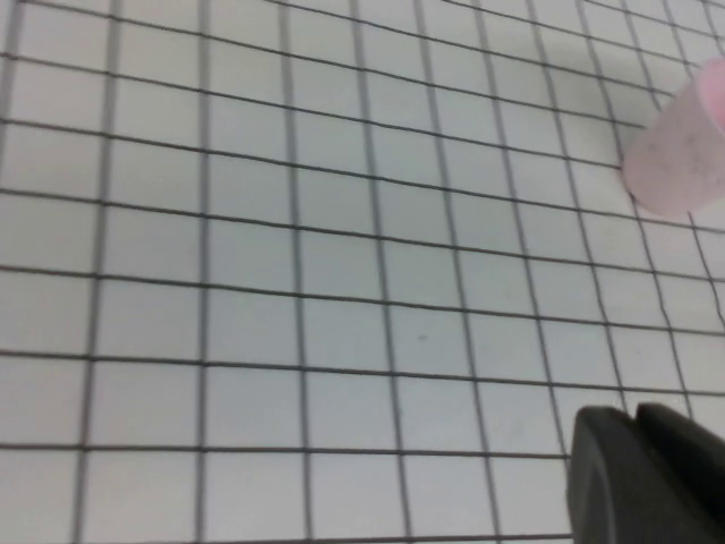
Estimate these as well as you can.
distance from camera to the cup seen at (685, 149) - 48.0 cm
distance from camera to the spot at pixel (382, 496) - 36.2 cm
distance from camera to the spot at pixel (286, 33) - 47.4 cm
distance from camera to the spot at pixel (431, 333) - 41.5 cm
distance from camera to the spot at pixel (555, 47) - 57.6 cm
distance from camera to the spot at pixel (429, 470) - 37.7 cm
